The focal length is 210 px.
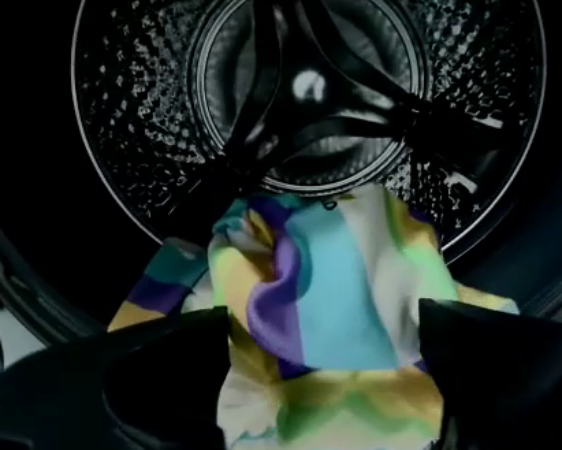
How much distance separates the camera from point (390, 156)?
41.3 centimetres

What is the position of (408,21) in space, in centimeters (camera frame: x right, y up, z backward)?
(21.4, 36.9, -21.8)

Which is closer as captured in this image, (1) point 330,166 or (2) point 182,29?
(2) point 182,29

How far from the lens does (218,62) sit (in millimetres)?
360

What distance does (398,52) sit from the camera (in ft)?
0.896

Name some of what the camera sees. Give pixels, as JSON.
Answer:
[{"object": "garment", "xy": [335, 313]}, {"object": "drum", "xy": [159, 26]}]

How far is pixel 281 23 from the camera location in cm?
30.0

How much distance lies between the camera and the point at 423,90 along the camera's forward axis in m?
0.290

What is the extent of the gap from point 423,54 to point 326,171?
0.335 m

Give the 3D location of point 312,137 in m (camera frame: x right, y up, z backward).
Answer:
(0.067, 0.199, -0.437)

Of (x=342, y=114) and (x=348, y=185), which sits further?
(x=348, y=185)

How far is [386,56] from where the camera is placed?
28.7 centimetres

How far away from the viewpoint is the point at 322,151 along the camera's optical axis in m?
0.452

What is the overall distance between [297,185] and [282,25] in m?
0.366

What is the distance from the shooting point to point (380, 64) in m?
0.301

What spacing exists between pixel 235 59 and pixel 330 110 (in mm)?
233

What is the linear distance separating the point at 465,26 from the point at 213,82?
48.0 centimetres

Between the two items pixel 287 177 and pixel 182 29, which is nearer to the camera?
pixel 182 29
